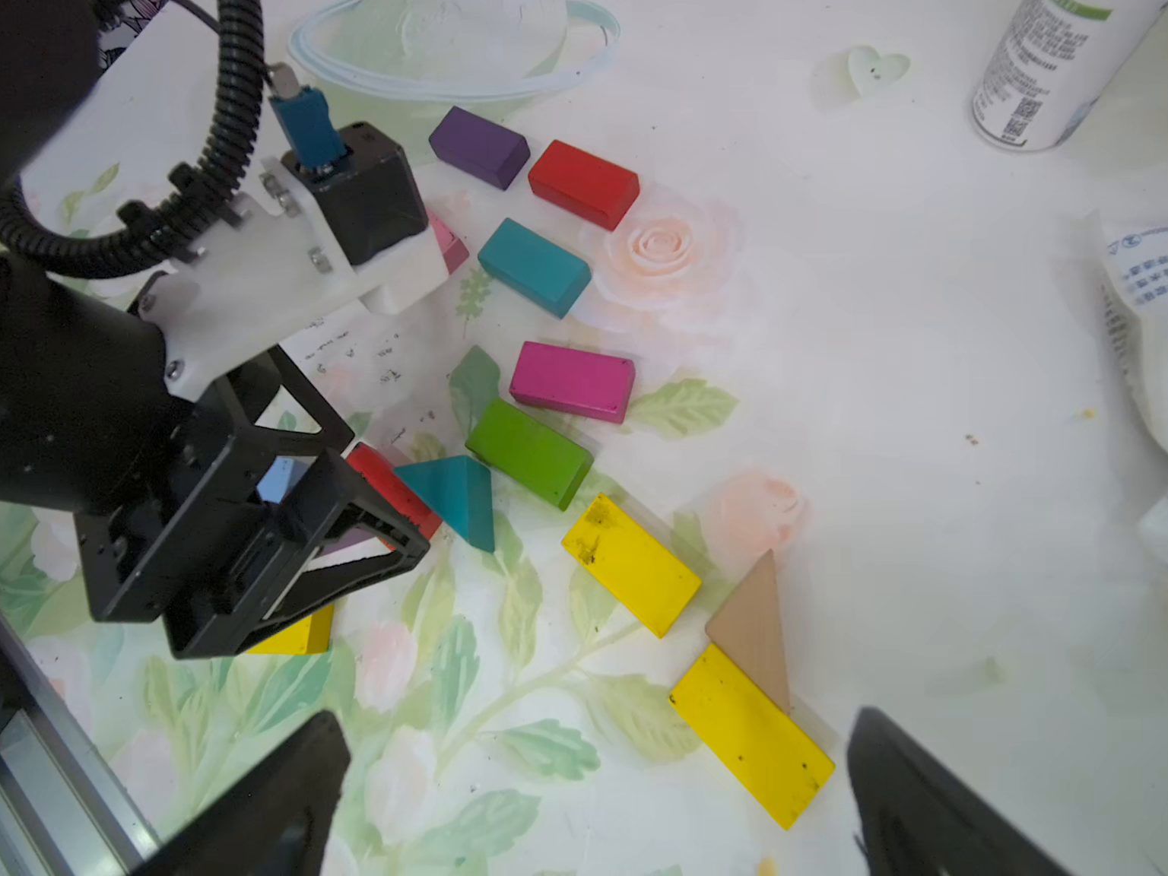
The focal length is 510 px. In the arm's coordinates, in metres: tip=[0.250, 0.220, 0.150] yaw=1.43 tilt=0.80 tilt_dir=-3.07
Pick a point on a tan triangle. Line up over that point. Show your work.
Tan triangle: pixel (750, 628)
Going straight down, the gripper lands at: (663, 666)
Gap right in the picture ≈ 0.036 m
Gap up in the picture ≈ 0.016 m
Picture right, in the arm's axes = (cos(yaw), sin(yaw)) = (cos(1.43), sin(1.43)) = (0.140, 0.990)
Picture up, in the arm's axes = (-sin(yaw), cos(yaw)) = (-0.990, 0.140)
Move = gap right × picture right + gap up × picture up = 0.036 × (0.140, 0.990) + 0.016 × (-0.990, 0.140) = (-0.011, 0.038) m
New position = tip + move = (0.250, 0.220) + (-0.011, 0.038) = (0.239, 0.258) m
Length of the move = √((-0.011)² + 0.038²) = 0.040 m
Already lined up (within 0.02 m)? 0.040 ≥ 0.02, so no
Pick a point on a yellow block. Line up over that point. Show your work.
Yellow block: pixel (750, 734)
Going straight down, the gripper lands at: (663, 666)
Gap right in the picture ≈ 0.034 m
Gap up in the picture ≈ -0.020 m
Picture right, in the arm's axes = (cos(yaw), sin(yaw)) = (cos(1.43), sin(1.43)) = (0.140, 0.990)
Picture up, in the arm's axes = (-sin(yaw), cos(yaw)) = (-0.990, 0.140)
Move = gap right × picture right + gap up × picture up = 0.034 × (0.140, 0.990) + (-0.020) × (-0.990, 0.140) = (0.025, 0.031) m
New position = tip + move = (0.250, 0.220) + (0.025, 0.031) = (0.275, 0.251) m
Length of the move = √(0.025² + 0.031²) = 0.040 m
Already lined up (within 0.02 m)? 0.040 ≥ 0.02, so no
